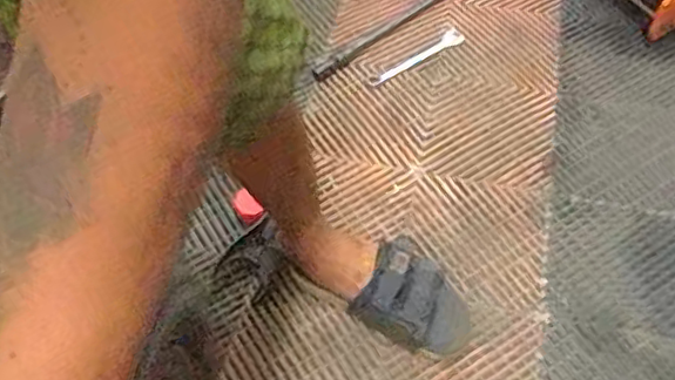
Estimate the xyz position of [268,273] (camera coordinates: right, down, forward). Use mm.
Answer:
(-98, 119, 989)

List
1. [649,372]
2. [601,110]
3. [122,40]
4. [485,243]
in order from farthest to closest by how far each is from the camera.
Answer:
[601,110] > [485,243] > [649,372] > [122,40]

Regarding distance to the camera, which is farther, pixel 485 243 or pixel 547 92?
pixel 547 92

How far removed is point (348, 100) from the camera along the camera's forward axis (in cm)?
116.6

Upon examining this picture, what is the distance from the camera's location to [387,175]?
3.569ft

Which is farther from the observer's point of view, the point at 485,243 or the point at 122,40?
the point at 485,243

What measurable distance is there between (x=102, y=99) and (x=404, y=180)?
0.87 m

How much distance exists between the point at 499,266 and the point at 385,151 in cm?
25.9

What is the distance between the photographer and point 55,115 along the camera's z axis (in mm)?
233

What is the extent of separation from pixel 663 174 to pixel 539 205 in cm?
21.1

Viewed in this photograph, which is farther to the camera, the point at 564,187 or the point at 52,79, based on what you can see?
the point at 564,187

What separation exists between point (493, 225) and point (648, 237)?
0.22 m

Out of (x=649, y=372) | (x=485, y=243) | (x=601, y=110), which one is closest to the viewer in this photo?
(x=649, y=372)

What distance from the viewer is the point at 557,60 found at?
3.953ft

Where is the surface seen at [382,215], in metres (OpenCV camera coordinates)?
(0.067, 0.038, 1.040)

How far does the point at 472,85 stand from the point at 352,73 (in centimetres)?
20.7

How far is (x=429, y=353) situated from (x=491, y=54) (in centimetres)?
55.8

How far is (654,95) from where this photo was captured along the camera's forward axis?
3.783 ft

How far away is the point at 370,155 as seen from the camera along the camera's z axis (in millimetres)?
1108

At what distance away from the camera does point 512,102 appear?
115.1 centimetres

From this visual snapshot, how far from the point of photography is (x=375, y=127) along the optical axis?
1.14 m

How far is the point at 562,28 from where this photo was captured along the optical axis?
126.6 centimetres

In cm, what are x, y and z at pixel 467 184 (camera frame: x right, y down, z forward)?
(20.2, -0.8, 106.9)
